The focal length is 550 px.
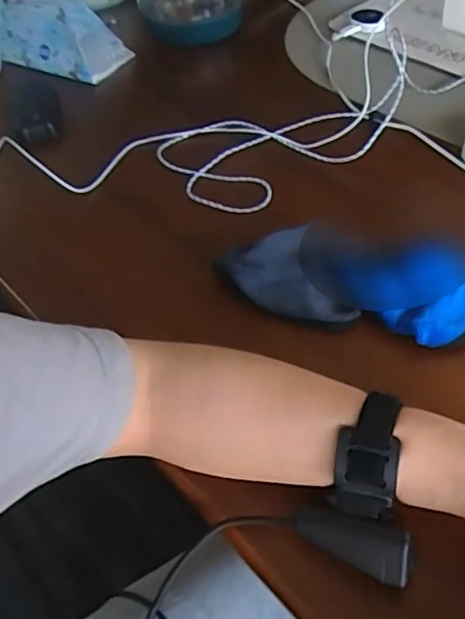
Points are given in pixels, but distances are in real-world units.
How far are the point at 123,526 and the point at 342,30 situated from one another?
3.360 ft

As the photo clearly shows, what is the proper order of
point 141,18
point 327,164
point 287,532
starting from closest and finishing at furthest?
point 287,532 < point 327,164 < point 141,18

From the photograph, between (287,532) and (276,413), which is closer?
(276,413)

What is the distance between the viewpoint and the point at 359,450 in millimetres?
313

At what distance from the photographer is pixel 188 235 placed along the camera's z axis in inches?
21.44

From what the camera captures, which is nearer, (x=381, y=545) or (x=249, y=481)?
(x=381, y=545)

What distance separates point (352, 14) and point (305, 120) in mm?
268

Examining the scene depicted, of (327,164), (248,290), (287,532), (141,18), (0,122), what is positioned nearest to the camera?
(287,532)

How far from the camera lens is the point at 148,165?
1.994 feet

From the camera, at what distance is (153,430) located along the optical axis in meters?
0.354

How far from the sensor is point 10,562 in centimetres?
117.7

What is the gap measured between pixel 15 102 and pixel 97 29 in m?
0.149

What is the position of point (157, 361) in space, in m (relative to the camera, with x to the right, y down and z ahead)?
(-0.048, 0.033, 0.367)

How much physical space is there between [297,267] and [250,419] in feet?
0.563

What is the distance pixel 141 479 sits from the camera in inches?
47.35

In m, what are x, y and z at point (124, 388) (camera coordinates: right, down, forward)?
(-0.066, 0.047, 0.350)

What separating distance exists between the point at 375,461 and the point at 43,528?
105.6 cm

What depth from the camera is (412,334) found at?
42.2 cm

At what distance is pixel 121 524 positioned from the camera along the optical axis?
1.196m

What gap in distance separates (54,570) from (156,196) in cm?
90.3

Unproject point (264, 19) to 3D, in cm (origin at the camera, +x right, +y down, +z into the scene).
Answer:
(5.0, -46.8, 83.4)

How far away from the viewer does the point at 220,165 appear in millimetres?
589
